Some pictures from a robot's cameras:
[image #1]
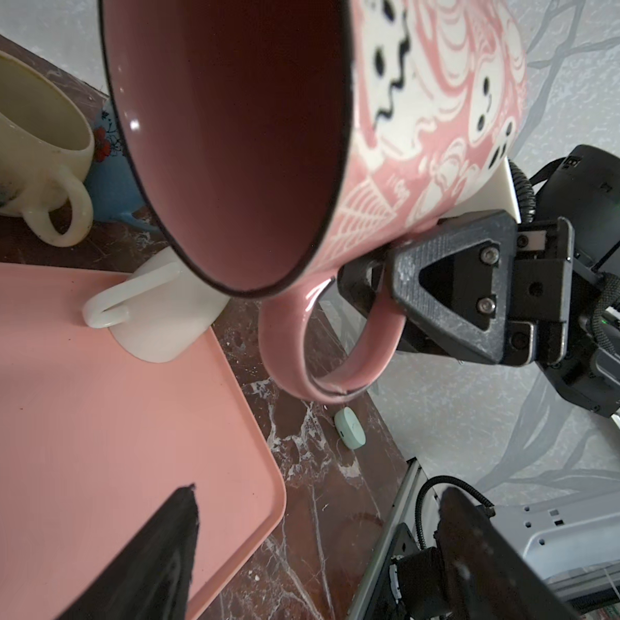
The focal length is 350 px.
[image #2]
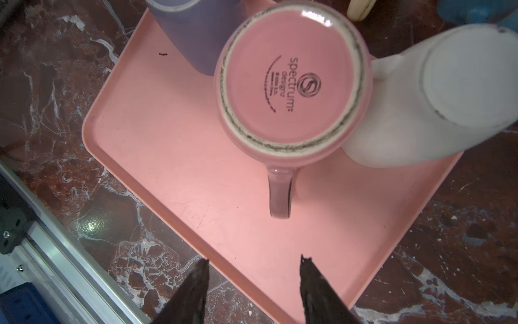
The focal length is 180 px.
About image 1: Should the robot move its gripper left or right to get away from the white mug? right
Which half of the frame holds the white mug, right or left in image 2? right
